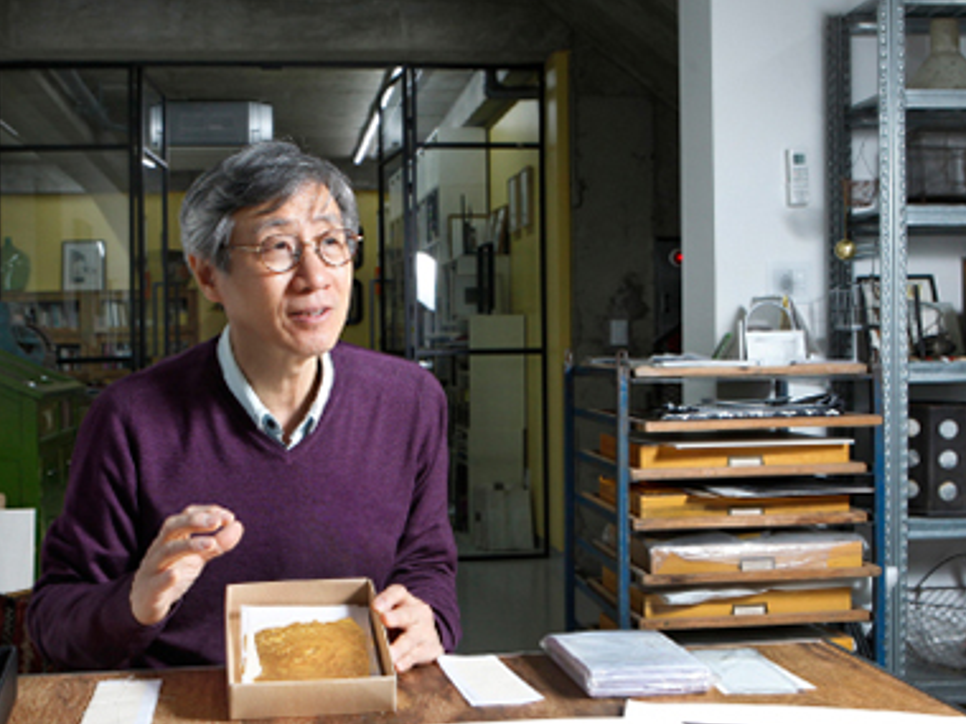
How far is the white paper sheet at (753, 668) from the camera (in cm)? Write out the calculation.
Opposite edges: (692, 652), (814, 689)
True size: about 14.0 cm
Apparent size = sqrt((814 - 692)^2 + (689 - 652)^2) = 127 px
Focal length: about 1120 px
Depth = focal length * true size / apparent size = 1120 * 14.0 / 127 = 123.5 cm
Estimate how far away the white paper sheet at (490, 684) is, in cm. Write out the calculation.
Opposite edges: (438, 660), (542, 698)
True size: about 12.0 cm
Apparent size = sqrt((542 - 438)^2 + (698 - 660)^2) = 111 px
Depth = focal length * true size / apparent size = 1120 * 12.0 / 111 = 121.1 cm
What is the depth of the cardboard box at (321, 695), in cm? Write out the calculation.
Opposite edges: (225, 659), (393, 659)
True size: about 16.2 cm
Apparent size = 393 - 225 = 168 px
Depth = focal length * true size / apparent size = 1120 * 16.2 / 168 = 108.0 cm
